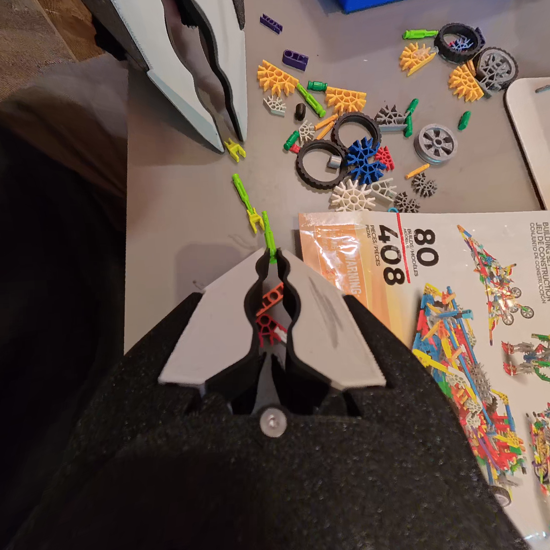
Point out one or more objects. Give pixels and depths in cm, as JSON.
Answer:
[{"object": "lime green rod", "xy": [268, 235], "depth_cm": 17.6}]

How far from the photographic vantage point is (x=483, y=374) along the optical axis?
0.582 feet

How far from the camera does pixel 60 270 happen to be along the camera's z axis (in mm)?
156

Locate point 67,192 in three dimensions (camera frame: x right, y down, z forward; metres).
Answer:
(-0.168, -0.067, 0.187)

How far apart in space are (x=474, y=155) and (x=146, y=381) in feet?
1.024

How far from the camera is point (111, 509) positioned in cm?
4.0

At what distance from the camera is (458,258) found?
0.190 m

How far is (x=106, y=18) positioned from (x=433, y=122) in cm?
26.4

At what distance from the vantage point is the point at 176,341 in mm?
75

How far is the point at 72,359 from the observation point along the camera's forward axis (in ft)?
0.497

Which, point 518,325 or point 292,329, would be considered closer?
point 292,329

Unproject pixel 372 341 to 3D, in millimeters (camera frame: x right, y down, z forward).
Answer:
(32, 22, 76)

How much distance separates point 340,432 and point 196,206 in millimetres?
179

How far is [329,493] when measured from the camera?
42 mm

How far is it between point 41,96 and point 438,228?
1.517 feet

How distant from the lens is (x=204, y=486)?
42mm

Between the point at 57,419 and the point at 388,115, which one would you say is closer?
the point at 57,419

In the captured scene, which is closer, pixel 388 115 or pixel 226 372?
pixel 226 372
